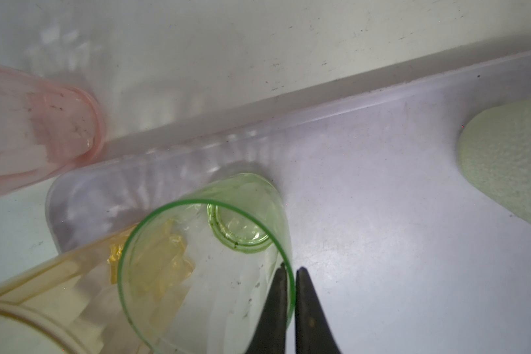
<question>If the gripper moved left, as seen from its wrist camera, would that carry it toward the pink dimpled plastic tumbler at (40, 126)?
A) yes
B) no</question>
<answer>A)</answer>
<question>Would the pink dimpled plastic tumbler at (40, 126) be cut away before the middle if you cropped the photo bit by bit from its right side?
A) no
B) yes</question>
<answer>A)</answer>
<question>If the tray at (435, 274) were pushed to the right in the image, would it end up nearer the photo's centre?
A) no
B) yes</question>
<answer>A)</answer>
